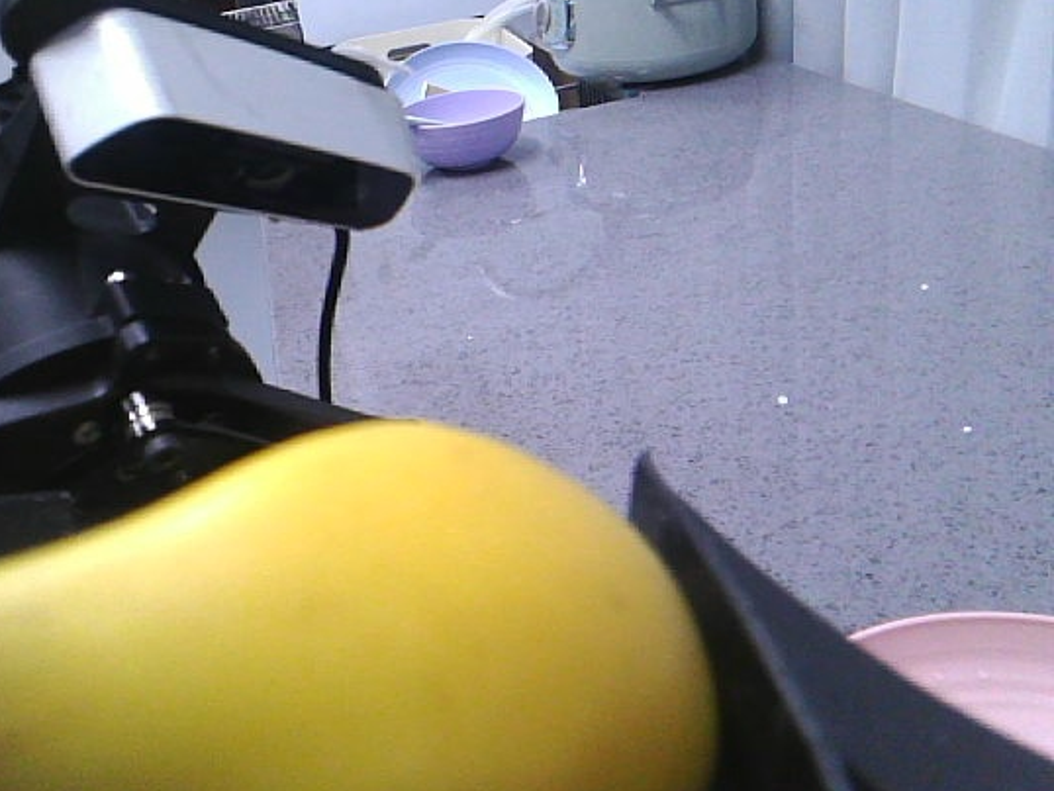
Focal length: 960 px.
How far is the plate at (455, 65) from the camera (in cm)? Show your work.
Physical span: about 17.9 cm
Edges: (410, 69), (553, 87)
Span in the image = sqrt((553 - 410)^2 + (87 - 69)^2) = 144 px
Distance from the camera = focal length * physical span / span in the image = 960 * 17.9 / 144 = 119.3 cm
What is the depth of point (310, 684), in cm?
6.4
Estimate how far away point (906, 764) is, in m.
0.063
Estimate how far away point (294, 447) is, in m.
0.081
